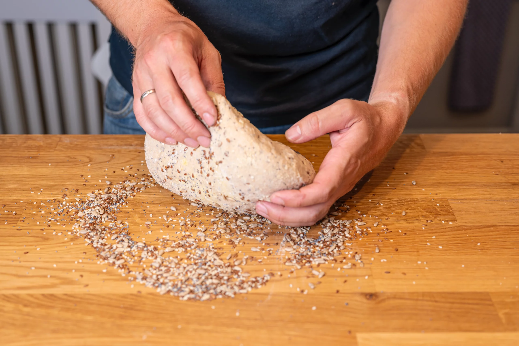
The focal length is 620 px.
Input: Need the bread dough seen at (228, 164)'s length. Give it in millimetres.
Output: 190 millimetres
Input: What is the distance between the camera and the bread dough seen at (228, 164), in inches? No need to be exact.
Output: 27 inches
